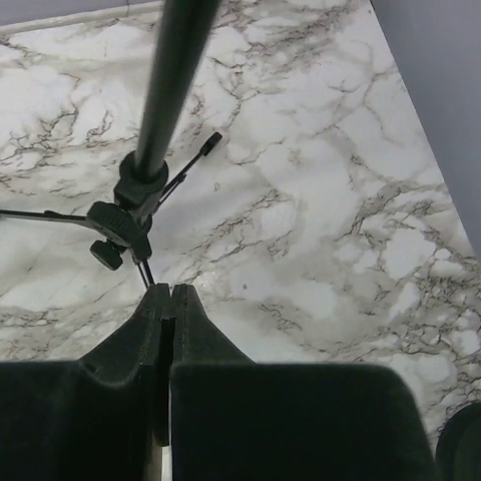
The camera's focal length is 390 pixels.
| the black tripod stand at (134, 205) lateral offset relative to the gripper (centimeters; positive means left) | +1.5 |
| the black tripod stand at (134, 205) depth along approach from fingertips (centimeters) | 2.9 |
